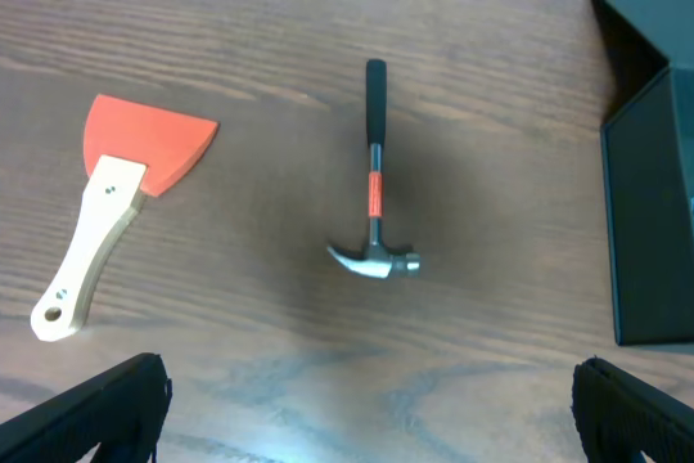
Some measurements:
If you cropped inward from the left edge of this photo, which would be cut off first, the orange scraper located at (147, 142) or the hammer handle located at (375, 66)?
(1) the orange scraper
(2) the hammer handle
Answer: 1
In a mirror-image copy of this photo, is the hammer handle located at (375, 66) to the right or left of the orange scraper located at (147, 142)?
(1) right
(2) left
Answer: 2
